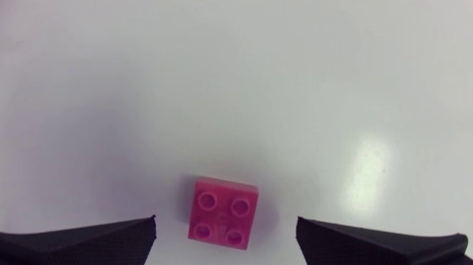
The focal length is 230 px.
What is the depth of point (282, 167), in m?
0.126
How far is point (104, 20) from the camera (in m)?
0.128
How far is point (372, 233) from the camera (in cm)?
6.2
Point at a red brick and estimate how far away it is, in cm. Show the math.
Location: (223, 213)
Edge pixels: (191, 206), (253, 219)
Size in the image = √((253 − 191)² + (219 − 206)²) = 63 px
True size ≈ 3.1 cm
Distance = focal length × true size ÷ size in the image = 230 × 3.1 ÷ 63 = 11.3 cm
